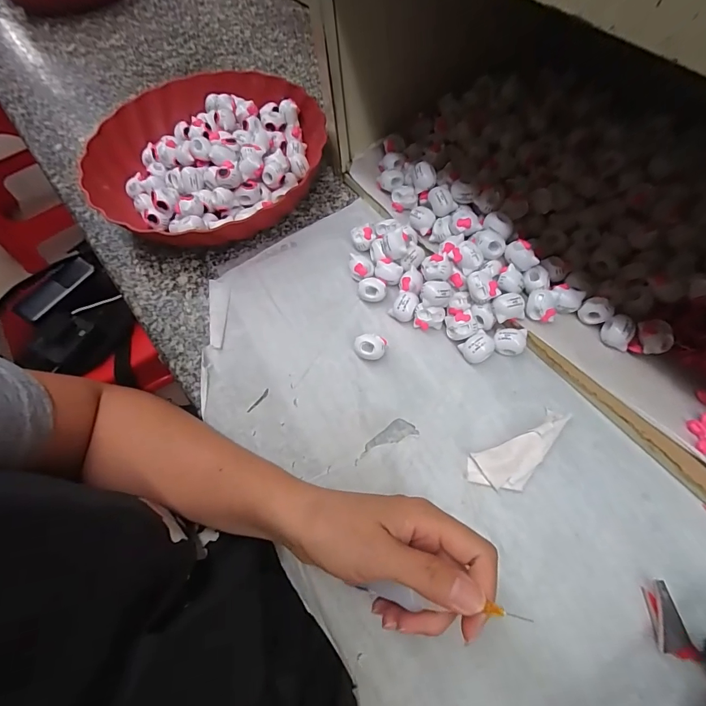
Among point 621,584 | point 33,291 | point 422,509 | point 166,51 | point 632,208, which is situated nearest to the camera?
point 422,509

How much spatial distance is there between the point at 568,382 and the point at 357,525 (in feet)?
0.651

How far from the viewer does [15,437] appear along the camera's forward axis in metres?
0.236

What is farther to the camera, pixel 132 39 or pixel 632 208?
pixel 132 39

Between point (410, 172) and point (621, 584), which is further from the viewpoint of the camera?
point (410, 172)

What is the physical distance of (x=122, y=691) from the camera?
177 mm

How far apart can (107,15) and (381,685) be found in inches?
38.25

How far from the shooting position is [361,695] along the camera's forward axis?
23.1 centimetres

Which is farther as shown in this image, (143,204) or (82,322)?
(82,322)

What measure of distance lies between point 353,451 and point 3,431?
0.681 ft

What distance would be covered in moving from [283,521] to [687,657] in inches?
9.57

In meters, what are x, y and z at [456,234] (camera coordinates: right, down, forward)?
(0.090, -0.102, 0.332)

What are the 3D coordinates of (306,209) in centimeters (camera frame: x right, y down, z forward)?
(-4.8, -15.3, 41.8)

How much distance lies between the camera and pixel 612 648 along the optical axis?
227 millimetres

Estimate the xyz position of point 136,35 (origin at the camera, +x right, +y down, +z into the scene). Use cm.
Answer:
(-34.2, -50.6, 63.4)

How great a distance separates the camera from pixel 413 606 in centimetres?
20.0

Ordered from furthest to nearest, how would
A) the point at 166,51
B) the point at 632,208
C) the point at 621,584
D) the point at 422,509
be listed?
the point at 166,51 → the point at 632,208 → the point at 621,584 → the point at 422,509

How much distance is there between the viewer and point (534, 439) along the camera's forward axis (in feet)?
0.889

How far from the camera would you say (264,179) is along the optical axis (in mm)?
392

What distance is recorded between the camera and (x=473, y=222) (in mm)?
329

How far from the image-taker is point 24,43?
0.659 meters

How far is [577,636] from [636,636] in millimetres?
34

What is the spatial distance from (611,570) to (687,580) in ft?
0.152
